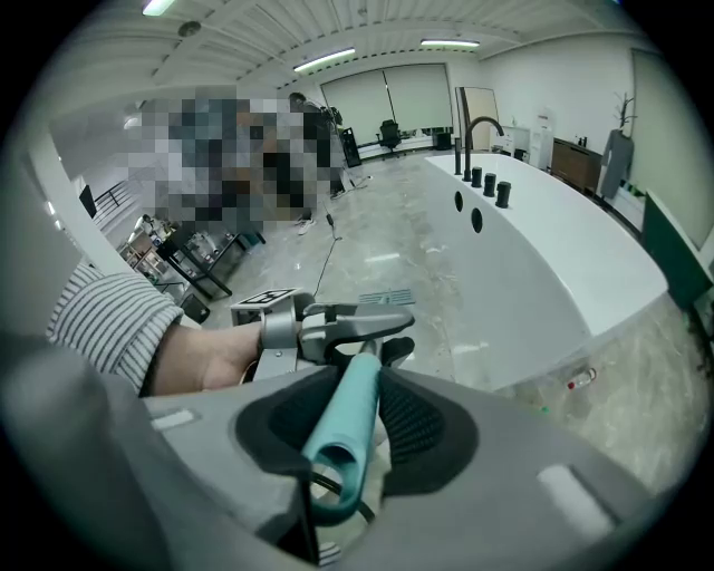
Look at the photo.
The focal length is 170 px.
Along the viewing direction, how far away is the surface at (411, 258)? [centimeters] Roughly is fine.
~121 cm
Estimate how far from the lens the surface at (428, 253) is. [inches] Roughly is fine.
~47 in
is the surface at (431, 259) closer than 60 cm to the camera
No
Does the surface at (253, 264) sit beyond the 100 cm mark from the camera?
Yes
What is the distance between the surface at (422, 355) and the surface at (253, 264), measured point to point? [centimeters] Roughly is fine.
~203 cm
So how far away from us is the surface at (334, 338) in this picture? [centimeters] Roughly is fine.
~16 cm
